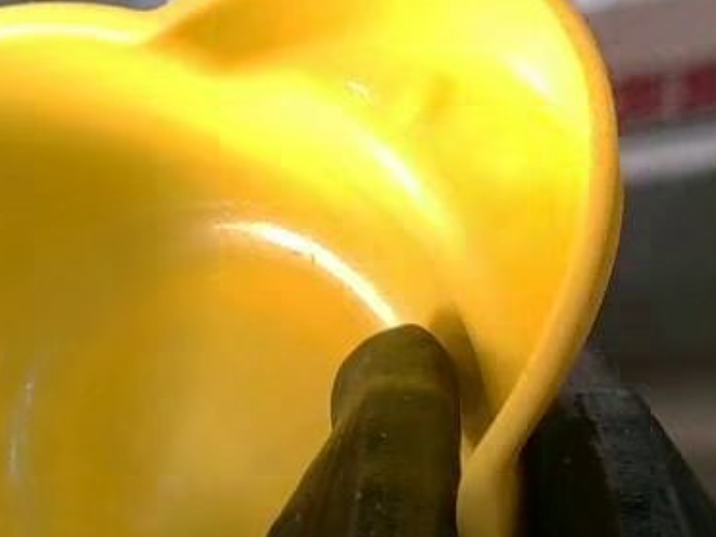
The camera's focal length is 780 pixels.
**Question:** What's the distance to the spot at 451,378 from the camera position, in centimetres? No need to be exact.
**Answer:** Estimated at 8 centimetres.

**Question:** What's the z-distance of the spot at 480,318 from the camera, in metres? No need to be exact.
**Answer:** Depth: 0.09 metres.

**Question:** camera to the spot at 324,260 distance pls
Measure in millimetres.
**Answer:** Roughly 119 millimetres from the viewpoint.

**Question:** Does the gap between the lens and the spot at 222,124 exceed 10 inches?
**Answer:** No

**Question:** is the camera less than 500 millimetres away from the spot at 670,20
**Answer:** Yes

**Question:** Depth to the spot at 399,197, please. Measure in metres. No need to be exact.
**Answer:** It's roughly 0.11 metres from the lens.

